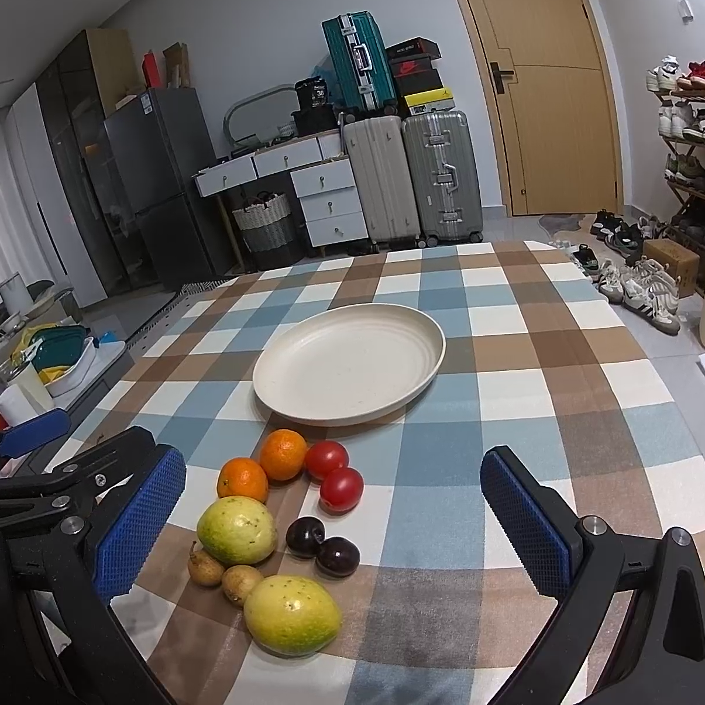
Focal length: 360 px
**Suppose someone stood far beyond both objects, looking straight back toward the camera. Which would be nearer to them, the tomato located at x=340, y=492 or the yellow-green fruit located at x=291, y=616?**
the tomato

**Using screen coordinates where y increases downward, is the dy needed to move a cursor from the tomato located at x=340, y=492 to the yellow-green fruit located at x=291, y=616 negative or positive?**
positive

